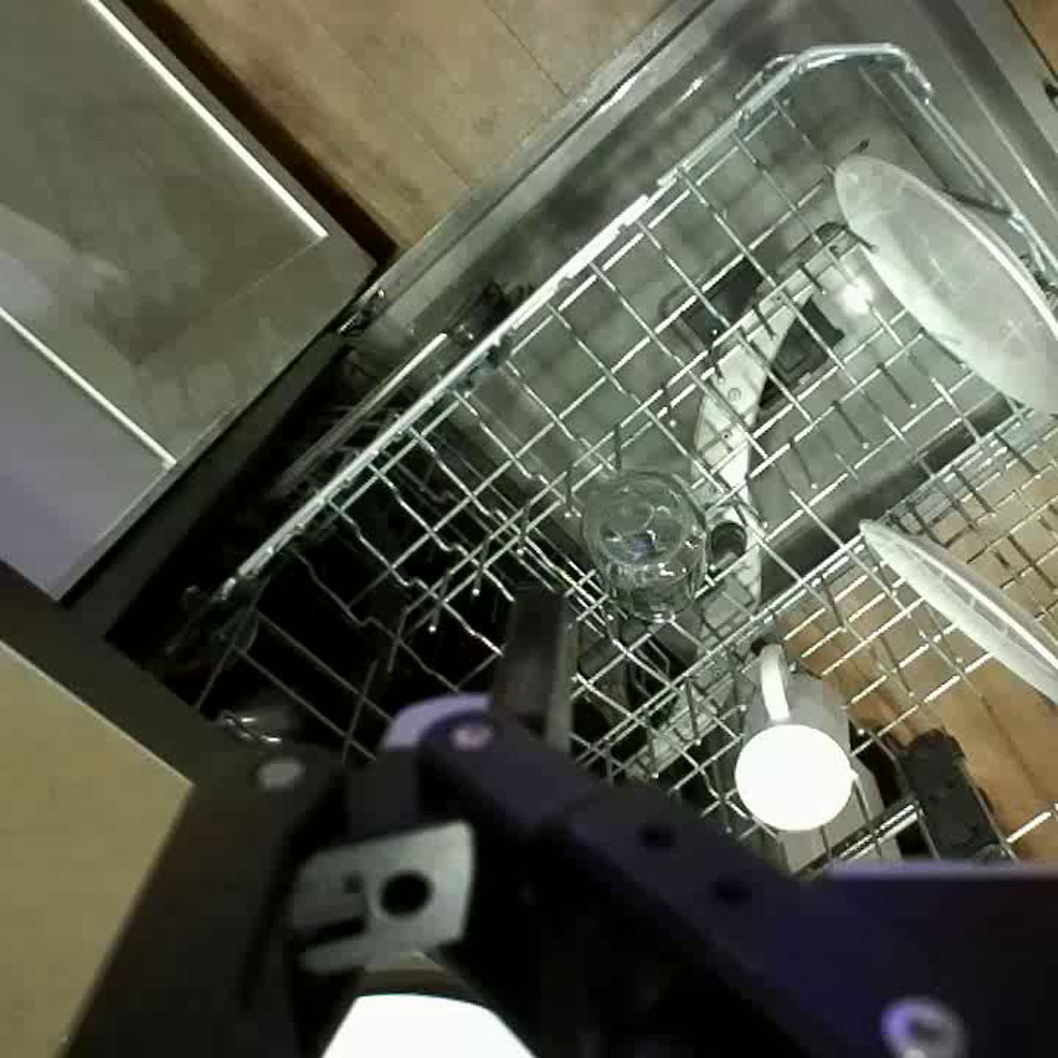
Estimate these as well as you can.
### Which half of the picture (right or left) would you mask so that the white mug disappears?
Right

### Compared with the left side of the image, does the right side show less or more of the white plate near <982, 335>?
More

